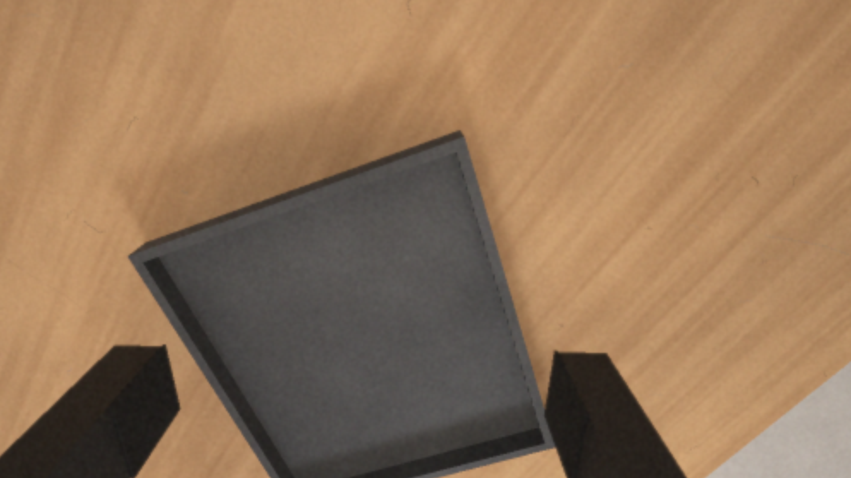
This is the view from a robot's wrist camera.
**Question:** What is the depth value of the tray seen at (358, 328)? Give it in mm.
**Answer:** around 160 mm

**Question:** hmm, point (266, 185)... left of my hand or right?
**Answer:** left

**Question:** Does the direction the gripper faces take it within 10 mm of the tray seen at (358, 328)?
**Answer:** no

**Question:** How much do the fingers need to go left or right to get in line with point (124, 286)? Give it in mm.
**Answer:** left 83 mm

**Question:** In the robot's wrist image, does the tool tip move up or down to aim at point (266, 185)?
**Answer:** up

